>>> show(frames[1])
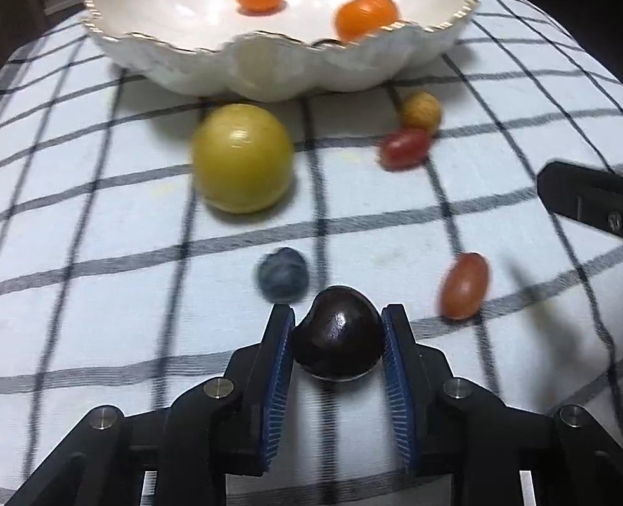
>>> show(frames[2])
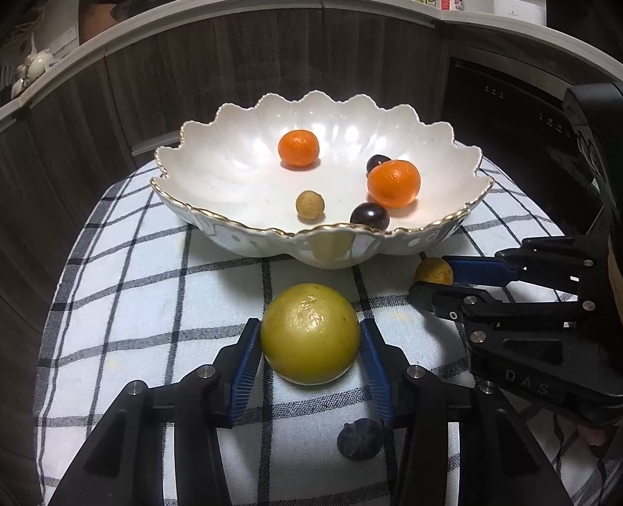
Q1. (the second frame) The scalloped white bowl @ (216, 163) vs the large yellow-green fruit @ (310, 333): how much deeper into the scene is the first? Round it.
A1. Roughly 14 cm farther from the camera.

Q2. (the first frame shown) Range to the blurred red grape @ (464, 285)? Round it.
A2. About 14 cm from the camera.

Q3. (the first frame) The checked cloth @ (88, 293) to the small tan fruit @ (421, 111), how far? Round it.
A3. The distance is about 19 cm.

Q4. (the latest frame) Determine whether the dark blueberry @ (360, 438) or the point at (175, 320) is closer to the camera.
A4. The dark blueberry @ (360, 438) is in front.

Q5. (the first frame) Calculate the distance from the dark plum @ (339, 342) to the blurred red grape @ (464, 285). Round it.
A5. 6 cm or so.

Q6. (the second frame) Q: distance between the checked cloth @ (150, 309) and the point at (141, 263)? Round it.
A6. It comes to 5 cm.

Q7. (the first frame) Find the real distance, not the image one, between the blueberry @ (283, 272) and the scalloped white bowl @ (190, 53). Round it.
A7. Approximately 11 cm.

